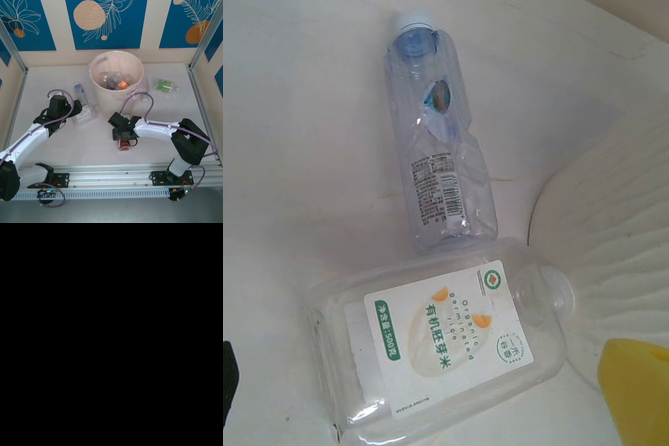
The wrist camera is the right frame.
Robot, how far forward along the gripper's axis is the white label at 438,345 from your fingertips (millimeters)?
72 mm
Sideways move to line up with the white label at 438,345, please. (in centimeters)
right 1.2 cm
